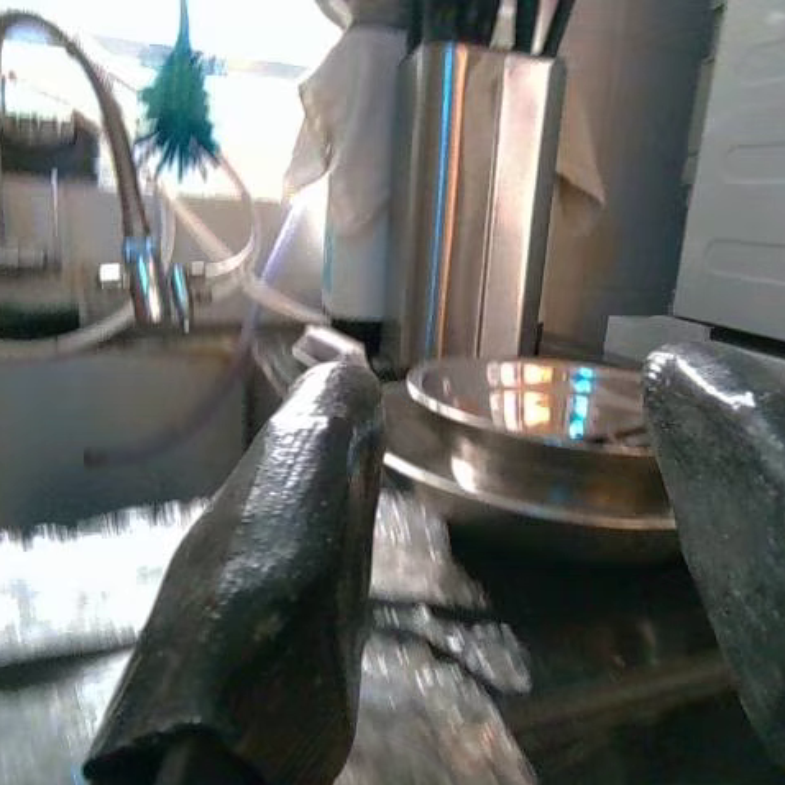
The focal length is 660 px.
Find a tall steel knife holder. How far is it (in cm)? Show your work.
Position in the image: (478, 114)
Endpoints: (392, 202), (549, 218)
Size in pixels = sqrt((549 - 392)**2 + (218 - 202)**2) = 158 px
Physical size ~ 11.6 cm
Depth = focal length * physical size / size in pixels = 660 * 11.6 / 158 = 48.5 cm
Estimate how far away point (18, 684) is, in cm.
13.3
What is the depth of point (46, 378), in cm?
54.8
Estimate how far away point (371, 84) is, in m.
0.51
